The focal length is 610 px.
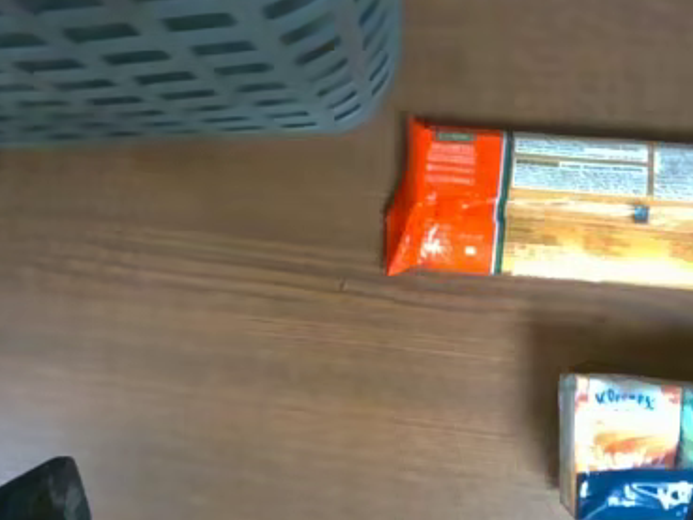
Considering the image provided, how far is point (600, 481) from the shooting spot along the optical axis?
289mm

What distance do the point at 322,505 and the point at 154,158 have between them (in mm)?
253

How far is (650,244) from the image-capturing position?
0.329 meters

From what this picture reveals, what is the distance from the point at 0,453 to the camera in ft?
1.365

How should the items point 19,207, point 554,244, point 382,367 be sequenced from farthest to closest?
1. point 19,207
2. point 382,367
3. point 554,244

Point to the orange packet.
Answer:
(658, 213)

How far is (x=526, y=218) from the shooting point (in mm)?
342

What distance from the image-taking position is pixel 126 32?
0.218 m

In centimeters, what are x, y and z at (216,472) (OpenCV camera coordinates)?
(-8.1, 13.3, 38.7)

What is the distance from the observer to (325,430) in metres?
0.378

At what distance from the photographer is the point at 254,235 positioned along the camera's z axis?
0.403 meters

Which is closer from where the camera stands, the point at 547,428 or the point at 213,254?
the point at 547,428

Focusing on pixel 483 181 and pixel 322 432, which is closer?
pixel 483 181

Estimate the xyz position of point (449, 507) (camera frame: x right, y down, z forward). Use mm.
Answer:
(62, 148, 358)

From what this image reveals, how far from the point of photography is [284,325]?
0.392 metres

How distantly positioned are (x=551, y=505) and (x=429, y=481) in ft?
0.238

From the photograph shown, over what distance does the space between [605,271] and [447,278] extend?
0.093 metres

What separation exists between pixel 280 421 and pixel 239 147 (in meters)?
0.181
